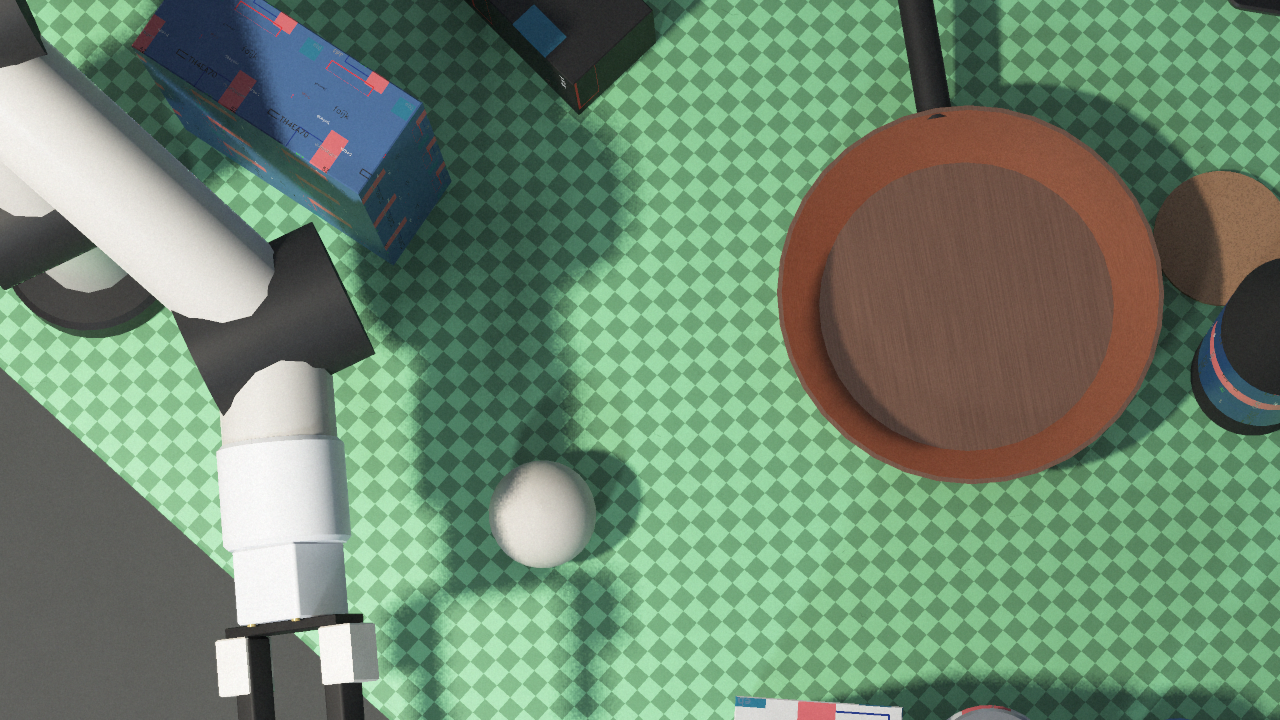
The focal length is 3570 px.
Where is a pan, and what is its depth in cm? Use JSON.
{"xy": [969, 286], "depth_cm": 225.8}
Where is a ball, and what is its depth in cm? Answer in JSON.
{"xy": [542, 514], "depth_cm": 217.8}
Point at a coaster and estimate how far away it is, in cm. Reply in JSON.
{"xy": [1216, 234], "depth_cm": 225.9}
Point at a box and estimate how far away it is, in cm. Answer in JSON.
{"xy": [299, 116], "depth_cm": 208.3}
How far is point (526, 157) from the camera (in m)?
2.286
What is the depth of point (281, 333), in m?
2.025
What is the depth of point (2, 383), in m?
3.208
